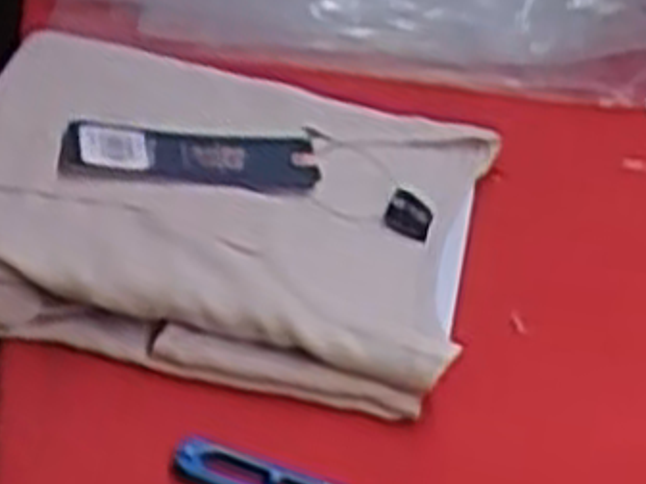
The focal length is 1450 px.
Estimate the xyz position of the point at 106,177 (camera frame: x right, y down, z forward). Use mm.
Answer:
(-102, -30, 678)

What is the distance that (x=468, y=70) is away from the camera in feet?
2.702

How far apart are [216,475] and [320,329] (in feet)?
0.263

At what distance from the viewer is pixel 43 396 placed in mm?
605

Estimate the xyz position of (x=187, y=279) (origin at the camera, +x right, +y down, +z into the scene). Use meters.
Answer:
(-0.059, 0.016, 0.627)

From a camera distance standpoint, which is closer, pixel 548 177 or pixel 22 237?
pixel 22 237

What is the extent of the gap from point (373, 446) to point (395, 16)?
1.216 feet

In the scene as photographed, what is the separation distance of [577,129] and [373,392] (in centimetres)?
25.4

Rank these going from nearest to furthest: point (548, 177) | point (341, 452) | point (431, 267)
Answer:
1. point (341, 452)
2. point (431, 267)
3. point (548, 177)

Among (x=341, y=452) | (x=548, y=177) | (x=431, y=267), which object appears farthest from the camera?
(x=548, y=177)

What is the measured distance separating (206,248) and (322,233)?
0.058 metres

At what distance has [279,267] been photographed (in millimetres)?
640

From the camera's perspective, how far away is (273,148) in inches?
27.68

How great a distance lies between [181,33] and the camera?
0.829 m

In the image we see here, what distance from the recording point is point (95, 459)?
58.1cm

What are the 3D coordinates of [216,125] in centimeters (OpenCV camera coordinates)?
(-5.3, -5.8, 71.8)

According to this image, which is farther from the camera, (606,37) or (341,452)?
(606,37)

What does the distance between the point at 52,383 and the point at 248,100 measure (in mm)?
203

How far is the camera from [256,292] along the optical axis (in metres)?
0.623

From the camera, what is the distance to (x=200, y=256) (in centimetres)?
64.4

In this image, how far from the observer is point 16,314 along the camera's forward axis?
625 millimetres

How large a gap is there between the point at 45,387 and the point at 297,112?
0.209 m
